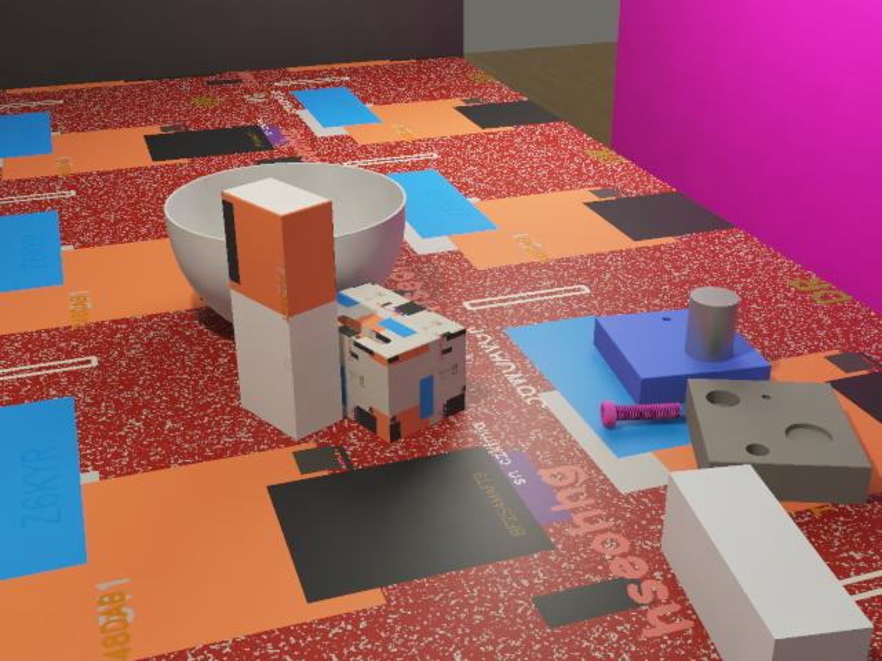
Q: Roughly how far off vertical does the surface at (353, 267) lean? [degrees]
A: 10 degrees
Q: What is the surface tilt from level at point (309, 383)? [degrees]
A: 90 degrees
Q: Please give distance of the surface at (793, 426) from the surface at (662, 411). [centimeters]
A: 7.8 cm
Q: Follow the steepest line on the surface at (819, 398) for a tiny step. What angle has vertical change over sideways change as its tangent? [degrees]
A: 0 degrees
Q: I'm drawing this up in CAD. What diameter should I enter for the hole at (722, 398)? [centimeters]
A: 2.0 cm
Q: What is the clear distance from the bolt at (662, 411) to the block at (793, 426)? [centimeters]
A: 0.4 cm
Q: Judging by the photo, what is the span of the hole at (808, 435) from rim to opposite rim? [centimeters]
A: 2.5 cm
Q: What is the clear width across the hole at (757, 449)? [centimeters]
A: 1.2 cm
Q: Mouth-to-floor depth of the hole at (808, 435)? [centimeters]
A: 0.3 cm
